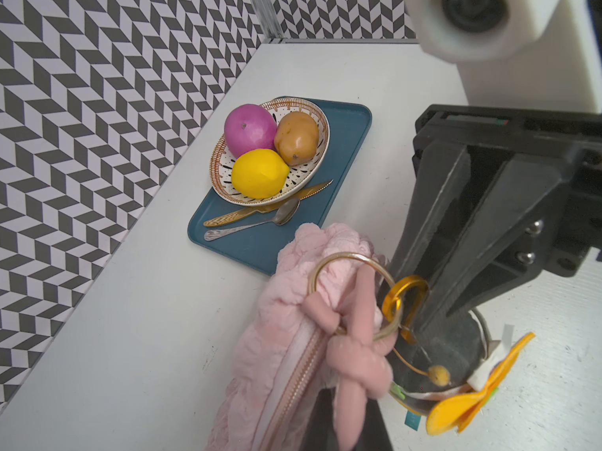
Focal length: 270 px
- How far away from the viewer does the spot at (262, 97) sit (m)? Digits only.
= 0.555
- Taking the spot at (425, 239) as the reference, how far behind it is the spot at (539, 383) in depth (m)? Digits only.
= 0.109
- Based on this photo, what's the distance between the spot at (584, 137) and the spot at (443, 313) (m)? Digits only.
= 0.085
